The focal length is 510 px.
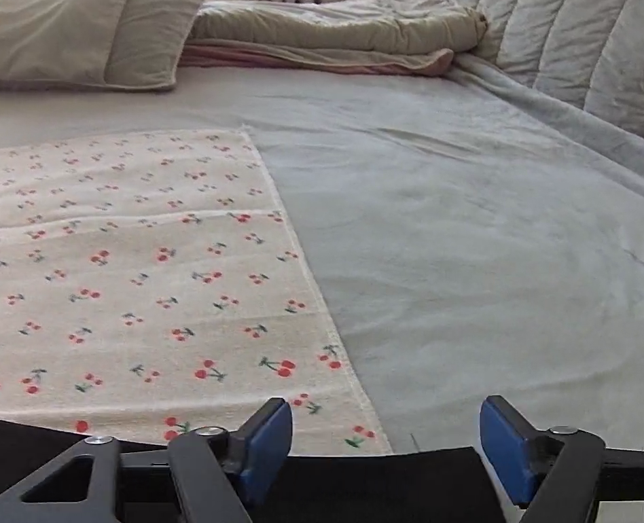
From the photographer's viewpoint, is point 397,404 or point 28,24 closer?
point 397,404

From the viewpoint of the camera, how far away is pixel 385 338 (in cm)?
28.1

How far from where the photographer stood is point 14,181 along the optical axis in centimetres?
40.2

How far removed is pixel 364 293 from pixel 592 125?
55.4 centimetres

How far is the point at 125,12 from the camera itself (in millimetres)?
679

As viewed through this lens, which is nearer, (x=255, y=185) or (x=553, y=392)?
(x=553, y=392)

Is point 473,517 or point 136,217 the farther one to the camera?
point 136,217

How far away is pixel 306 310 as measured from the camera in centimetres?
29.4

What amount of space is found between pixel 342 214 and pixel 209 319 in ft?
0.535

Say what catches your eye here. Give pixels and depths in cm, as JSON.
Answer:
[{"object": "bunched grey quilt", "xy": [332, 28], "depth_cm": 92.7}, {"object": "grey blanket", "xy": [556, 259], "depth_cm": 38.3}]

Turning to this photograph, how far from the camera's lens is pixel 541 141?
0.659 m

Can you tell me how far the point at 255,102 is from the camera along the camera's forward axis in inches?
26.37

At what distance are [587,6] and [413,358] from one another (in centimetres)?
76.2

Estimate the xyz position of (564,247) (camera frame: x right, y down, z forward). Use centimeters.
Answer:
(21.0, -1.4, 40.5)

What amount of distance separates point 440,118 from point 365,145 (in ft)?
0.733

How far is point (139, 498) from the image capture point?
8.4 centimetres

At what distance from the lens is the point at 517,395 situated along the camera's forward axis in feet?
0.812

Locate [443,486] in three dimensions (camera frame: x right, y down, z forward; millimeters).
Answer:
(47, 90, 184)
